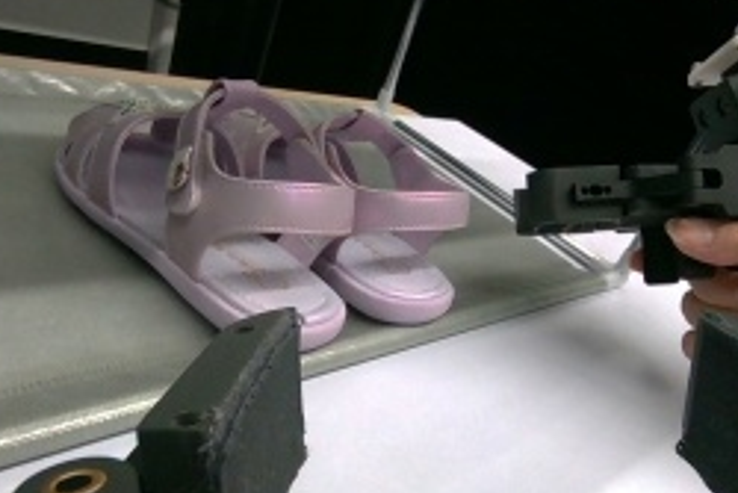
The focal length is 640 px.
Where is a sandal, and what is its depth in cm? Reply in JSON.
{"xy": [211, 208], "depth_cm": 21.7}
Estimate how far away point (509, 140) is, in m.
1.409
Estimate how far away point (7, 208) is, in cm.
25.4
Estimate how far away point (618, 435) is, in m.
0.294
